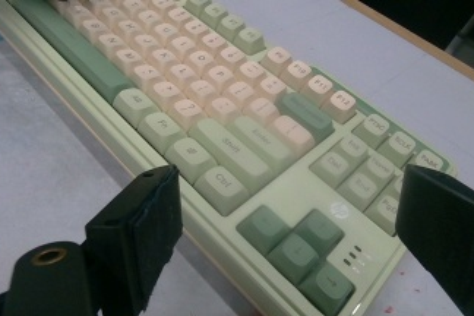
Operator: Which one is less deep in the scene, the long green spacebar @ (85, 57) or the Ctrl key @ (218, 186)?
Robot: the Ctrl key
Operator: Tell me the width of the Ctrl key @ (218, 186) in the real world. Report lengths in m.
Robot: 0.022 m
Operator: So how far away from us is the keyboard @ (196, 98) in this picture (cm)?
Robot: 18.9 cm
